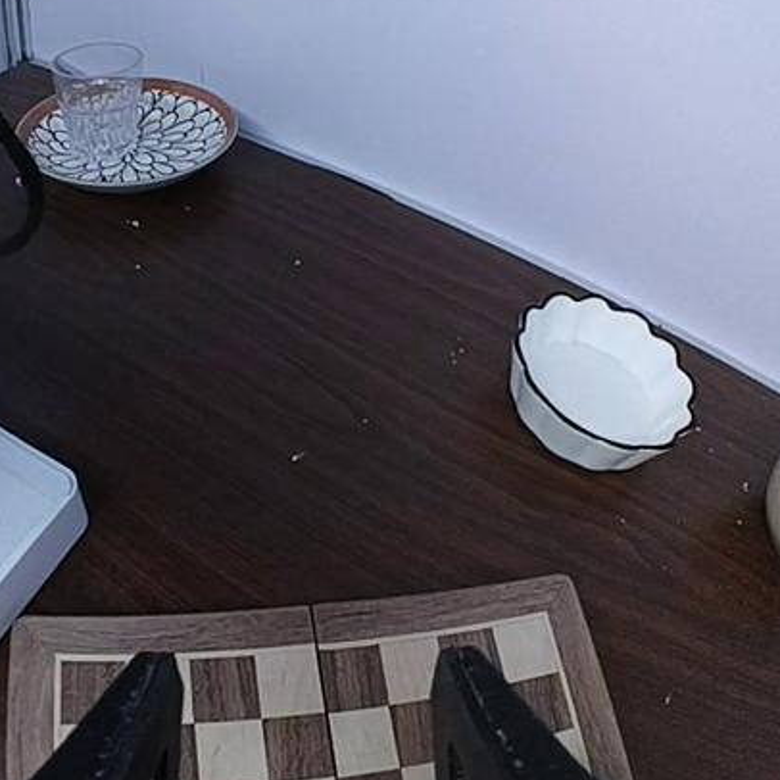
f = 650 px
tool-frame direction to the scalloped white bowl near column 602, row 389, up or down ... down
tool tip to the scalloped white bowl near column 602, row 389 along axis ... 12.7 inches
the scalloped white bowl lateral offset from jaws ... right by 8.6 inches
